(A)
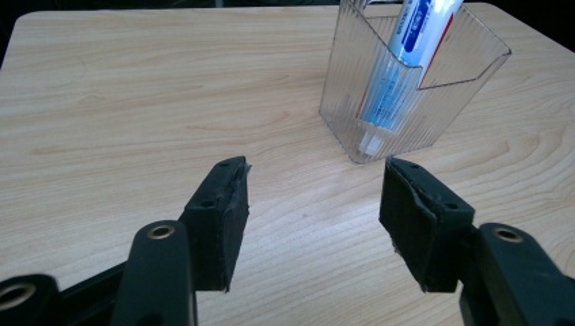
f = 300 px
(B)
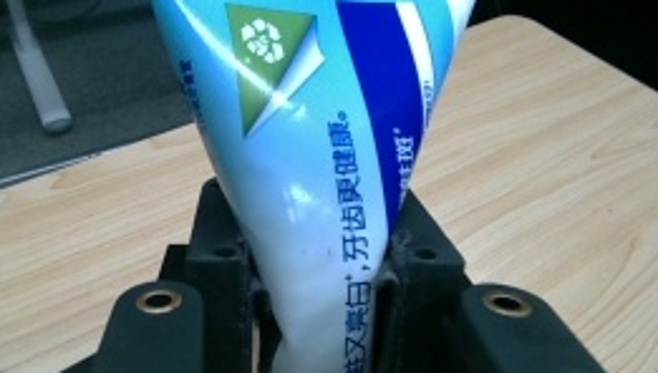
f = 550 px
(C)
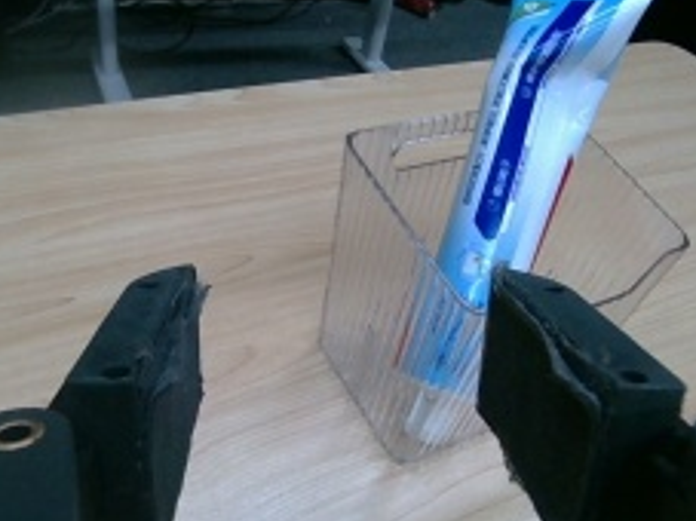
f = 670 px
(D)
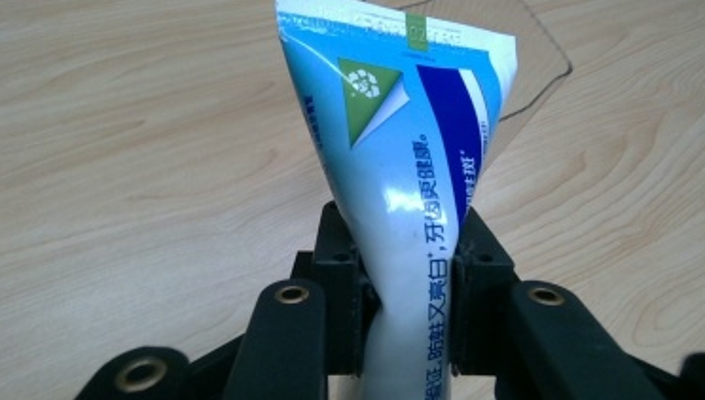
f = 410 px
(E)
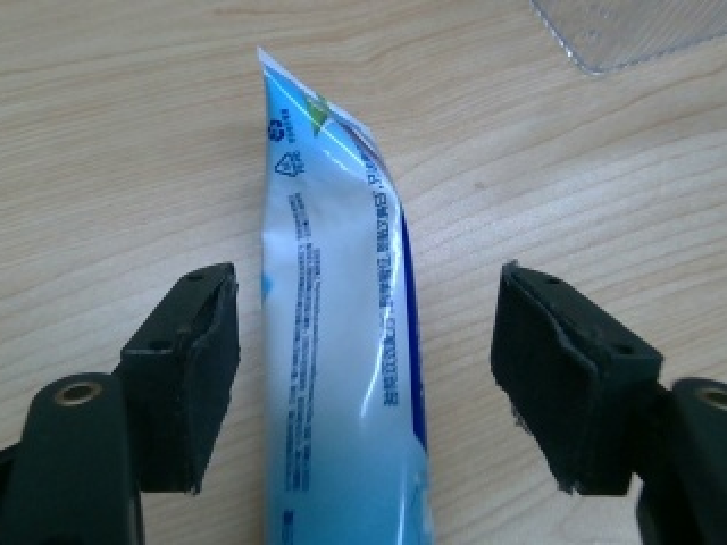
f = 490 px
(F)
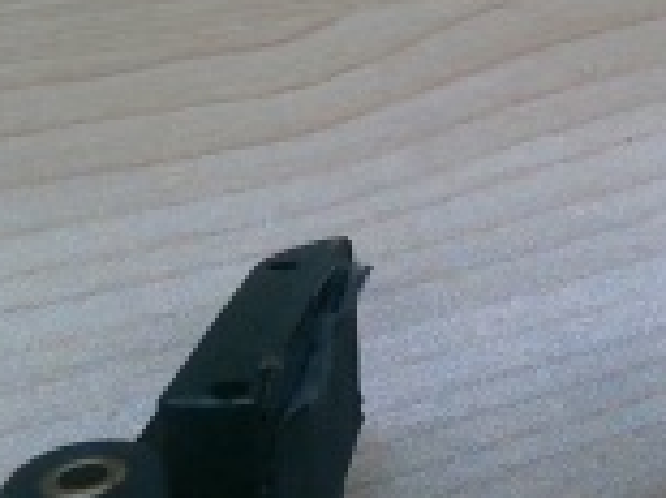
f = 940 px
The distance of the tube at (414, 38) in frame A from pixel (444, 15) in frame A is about 3.1 centimetres.
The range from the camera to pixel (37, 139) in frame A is 23.8 centimetres.
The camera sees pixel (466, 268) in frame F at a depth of 12.9 centimetres.
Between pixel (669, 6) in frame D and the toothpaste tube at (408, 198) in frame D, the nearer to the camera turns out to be the toothpaste tube at (408, 198) in frame D.
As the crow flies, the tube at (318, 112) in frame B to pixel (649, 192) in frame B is 40.0 centimetres.
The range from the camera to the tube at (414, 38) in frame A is 23.8 centimetres.
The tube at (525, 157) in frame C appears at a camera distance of 27.8 centimetres.
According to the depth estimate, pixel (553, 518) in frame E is 14.4 centimetres from the camera.
